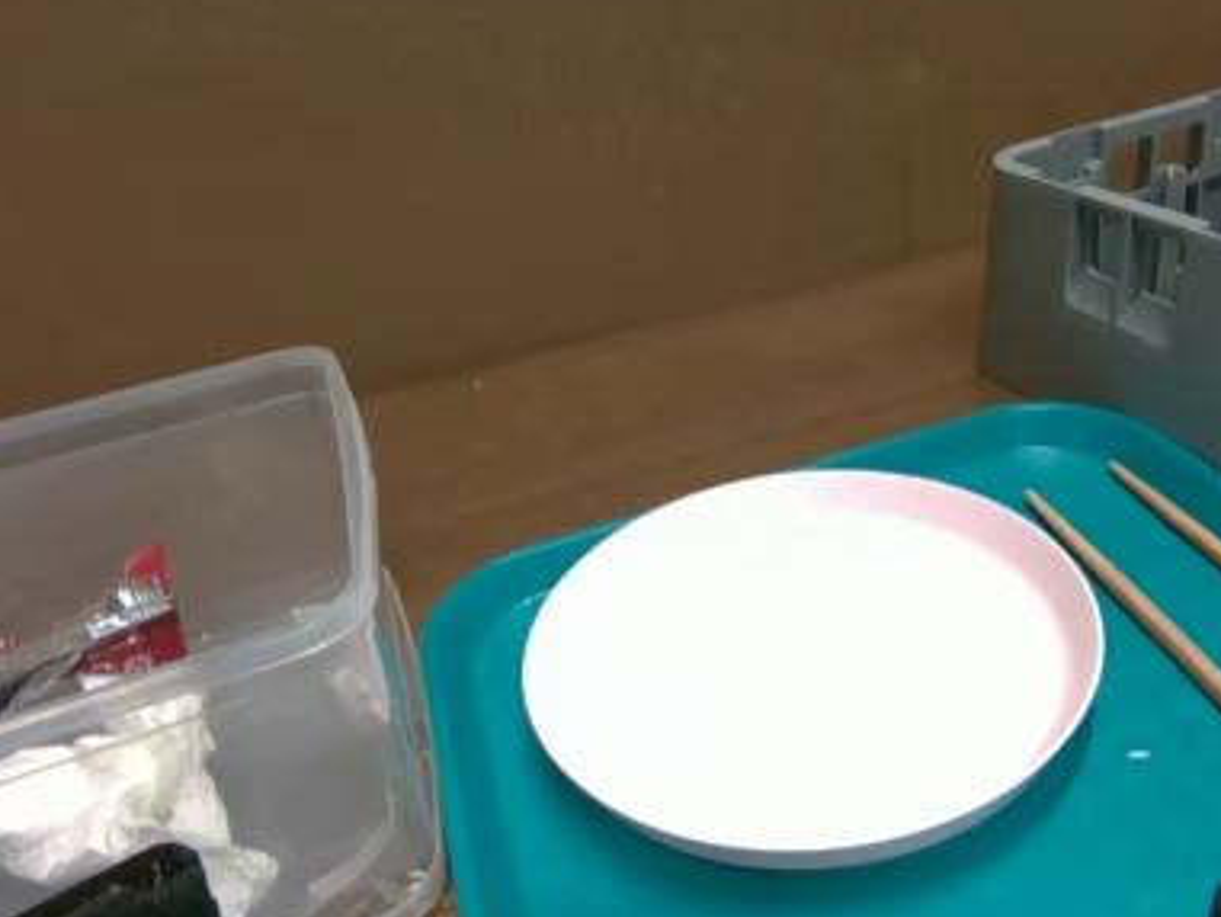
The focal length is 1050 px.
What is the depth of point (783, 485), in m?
0.42
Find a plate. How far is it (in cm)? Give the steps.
Location: (818, 649)
Edge pixels: (523, 670), (1100, 670)
Apparent size = 1100 − 523 = 577 px
Physical size ≈ 18.3 cm
Depth = focal length × physical size / apparent size = 1050 × 18.3 / 577 = 33.3 cm
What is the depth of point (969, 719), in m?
0.32
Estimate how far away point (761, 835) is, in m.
0.30
